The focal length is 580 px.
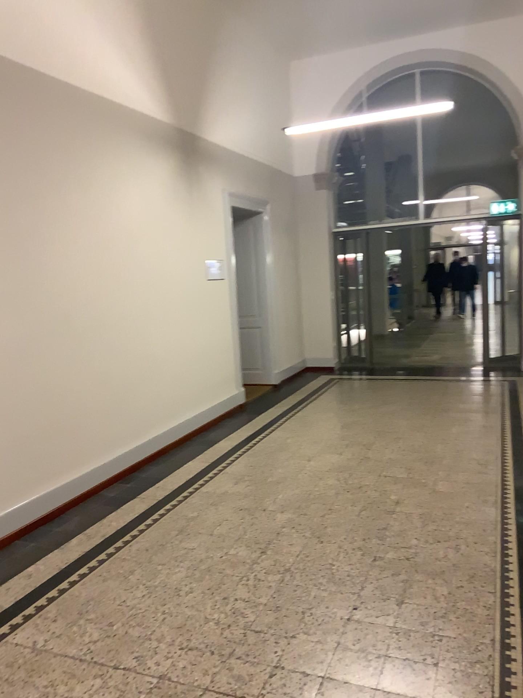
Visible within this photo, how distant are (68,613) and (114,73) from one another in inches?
155

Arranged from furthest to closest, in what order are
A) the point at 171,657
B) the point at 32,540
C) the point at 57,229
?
1. the point at 57,229
2. the point at 32,540
3. the point at 171,657

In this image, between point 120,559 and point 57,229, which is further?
point 57,229

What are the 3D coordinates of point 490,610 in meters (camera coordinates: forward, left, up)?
(2.55, -1.01, -1.19)

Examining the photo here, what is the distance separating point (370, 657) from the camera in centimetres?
229

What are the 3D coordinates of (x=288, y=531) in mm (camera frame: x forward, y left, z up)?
(3443, -169, -1133)

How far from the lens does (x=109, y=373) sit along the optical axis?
451cm

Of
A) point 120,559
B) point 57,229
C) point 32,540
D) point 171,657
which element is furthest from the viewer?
point 57,229

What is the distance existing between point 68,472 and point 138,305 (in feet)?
4.94

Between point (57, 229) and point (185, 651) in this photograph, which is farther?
point (57, 229)

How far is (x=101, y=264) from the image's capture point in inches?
175

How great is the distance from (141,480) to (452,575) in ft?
8.12

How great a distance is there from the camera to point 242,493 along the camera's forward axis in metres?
4.07

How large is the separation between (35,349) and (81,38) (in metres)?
2.34

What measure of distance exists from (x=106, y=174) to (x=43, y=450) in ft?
7.03

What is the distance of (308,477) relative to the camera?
432 centimetres

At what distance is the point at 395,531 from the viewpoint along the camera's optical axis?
336 centimetres

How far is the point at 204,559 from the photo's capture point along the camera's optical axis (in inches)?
125

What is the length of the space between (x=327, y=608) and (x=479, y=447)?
2.54 meters

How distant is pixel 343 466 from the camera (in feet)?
14.8

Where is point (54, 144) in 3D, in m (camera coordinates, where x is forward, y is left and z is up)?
(3.98, 1.42, 1.35)

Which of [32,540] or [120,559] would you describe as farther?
[32,540]

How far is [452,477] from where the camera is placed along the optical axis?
162 inches
